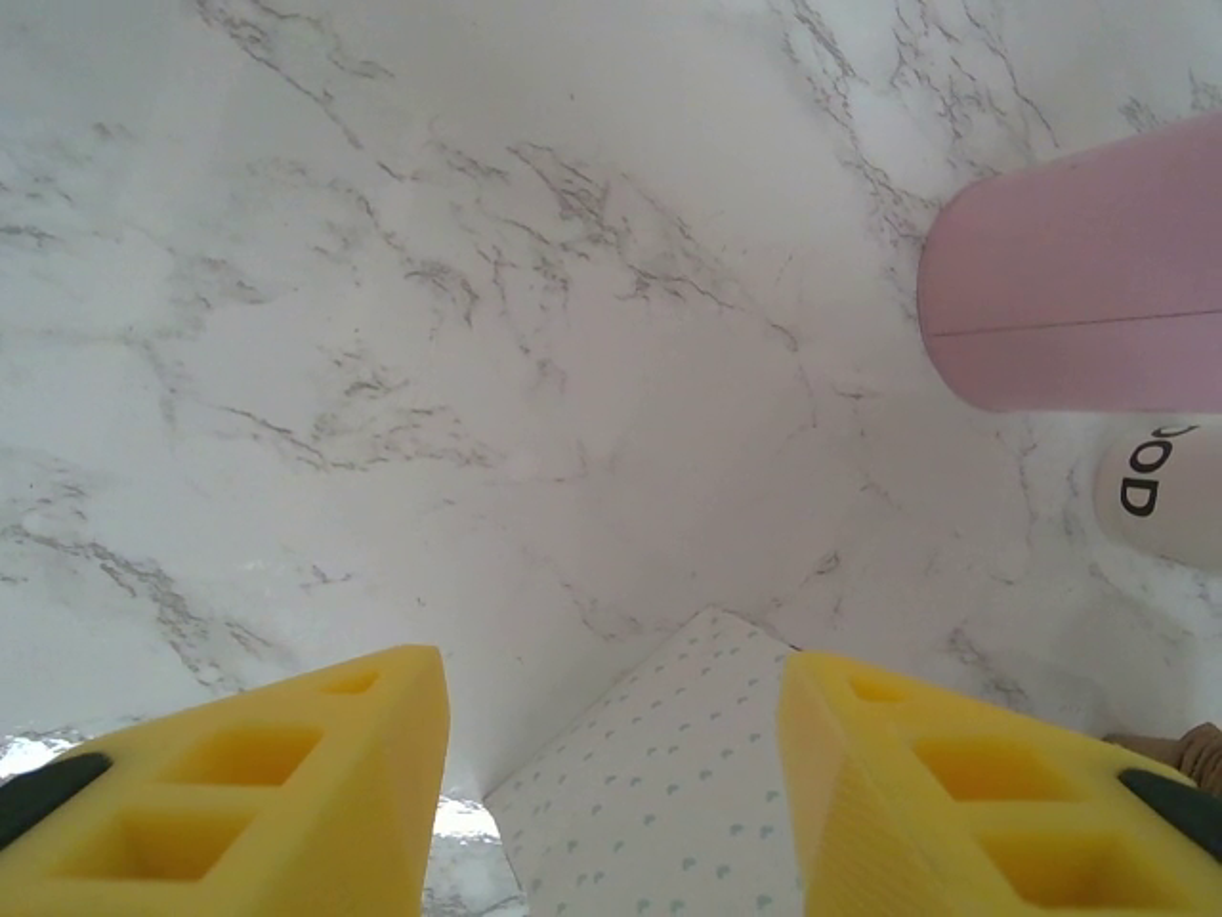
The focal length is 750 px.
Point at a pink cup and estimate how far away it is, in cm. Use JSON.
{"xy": [1079, 287], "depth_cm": 25.4}
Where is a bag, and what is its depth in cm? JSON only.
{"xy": [671, 801], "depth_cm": 19.8}
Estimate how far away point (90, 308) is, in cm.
20.7
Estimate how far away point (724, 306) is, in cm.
28.4
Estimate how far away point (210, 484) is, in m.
0.222
